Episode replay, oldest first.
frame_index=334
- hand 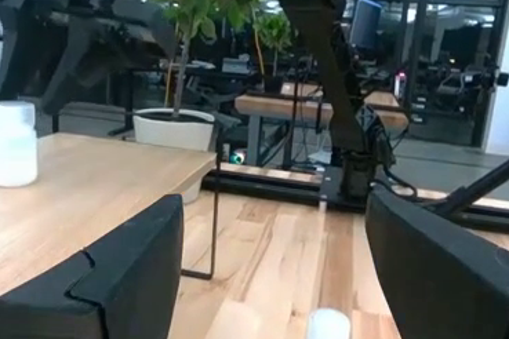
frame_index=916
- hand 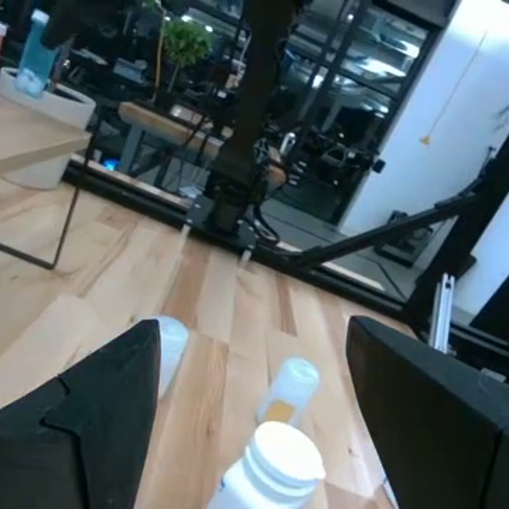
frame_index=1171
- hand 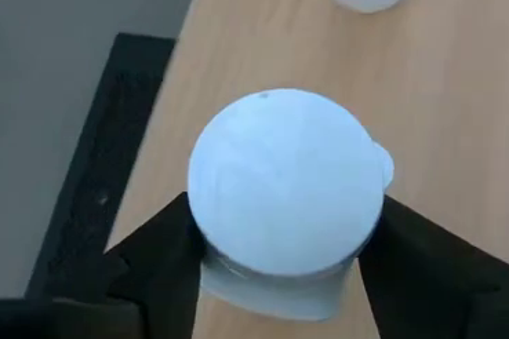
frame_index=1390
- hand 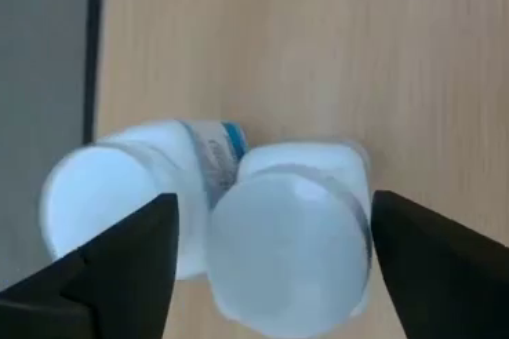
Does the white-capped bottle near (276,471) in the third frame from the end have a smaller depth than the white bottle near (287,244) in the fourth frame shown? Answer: no
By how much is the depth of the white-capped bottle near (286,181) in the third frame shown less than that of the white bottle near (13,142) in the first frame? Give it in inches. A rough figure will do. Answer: 9
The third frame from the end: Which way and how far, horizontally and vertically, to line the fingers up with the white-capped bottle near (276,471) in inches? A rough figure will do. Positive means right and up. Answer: 1, -5
